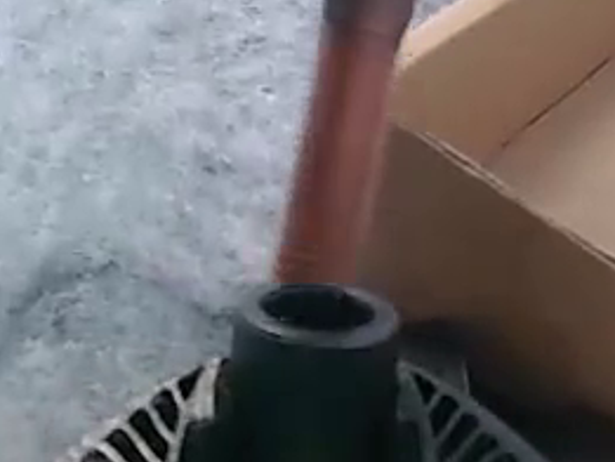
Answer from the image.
I'd like the distance from the camera to the spot at (309, 380). Give it in inches.
4.5 inches.

which one is more distant the spot at (305, 295) or the spot at (41, 413)
The spot at (41, 413).

Straight-line distance, the spot at (309, 380) to the spot at (305, 295) in inches?
0.7 inches.

From this vantage point, how far off is the spot at (177, 418) in inches?
4.8 inches.

How far is the spot at (130, 453) from me, looking through this camera in inches?
4.5 inches.

How far does the spot at (293, 385) lie from the point of view of this shot in inches?
4.5 inches.

Estimate how far from the lens the spot at (220, 456) is. Give it in inches.
4.7 inches.

